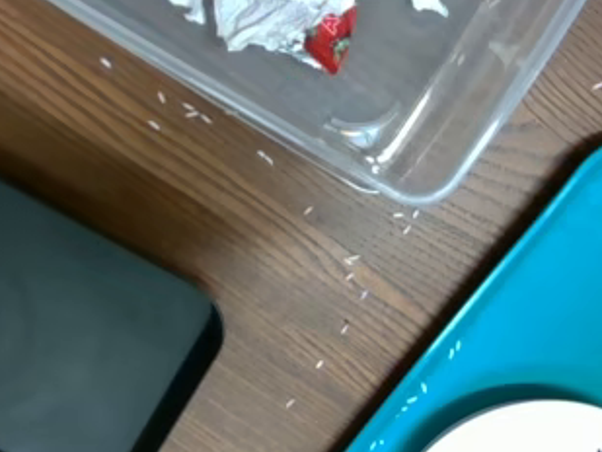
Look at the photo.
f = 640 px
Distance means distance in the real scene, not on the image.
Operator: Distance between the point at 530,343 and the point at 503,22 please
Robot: 7.2 in
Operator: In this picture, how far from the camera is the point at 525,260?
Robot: 14.4 in
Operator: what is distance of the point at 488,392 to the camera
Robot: 14.9 in
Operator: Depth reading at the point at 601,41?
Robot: 13.9 in
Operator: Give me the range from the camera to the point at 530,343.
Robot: 14.8 in
